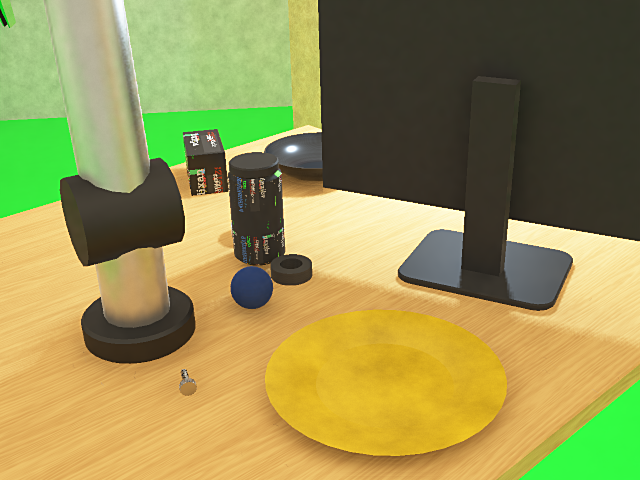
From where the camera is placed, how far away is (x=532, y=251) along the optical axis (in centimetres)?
114.9

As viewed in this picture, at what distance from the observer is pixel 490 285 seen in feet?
3.491

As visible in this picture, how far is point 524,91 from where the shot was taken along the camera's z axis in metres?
0.989

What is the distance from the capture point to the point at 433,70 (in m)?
1.032

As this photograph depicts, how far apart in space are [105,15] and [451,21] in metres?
0.432

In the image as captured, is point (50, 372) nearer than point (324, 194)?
Yes

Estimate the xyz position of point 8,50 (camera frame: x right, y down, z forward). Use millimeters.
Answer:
(-1631, -992, 4101)

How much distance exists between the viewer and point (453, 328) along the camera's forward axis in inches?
37.81

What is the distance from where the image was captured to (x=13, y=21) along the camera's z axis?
1.266 meters

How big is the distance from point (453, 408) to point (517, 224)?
0.494m

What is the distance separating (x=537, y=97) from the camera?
985 mm

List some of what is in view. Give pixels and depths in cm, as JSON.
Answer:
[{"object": "ball", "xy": [251, 287], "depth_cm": 101.1}, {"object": "jar", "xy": [256, 207], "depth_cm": 110.5}]

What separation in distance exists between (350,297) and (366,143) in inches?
8.89

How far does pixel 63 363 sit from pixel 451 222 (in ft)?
2.095

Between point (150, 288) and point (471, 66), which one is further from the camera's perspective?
point (471, 66)

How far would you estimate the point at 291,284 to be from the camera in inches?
43.20

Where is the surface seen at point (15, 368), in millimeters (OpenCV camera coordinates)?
(-365, 154, 938)

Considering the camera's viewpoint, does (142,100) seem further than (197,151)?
Yes
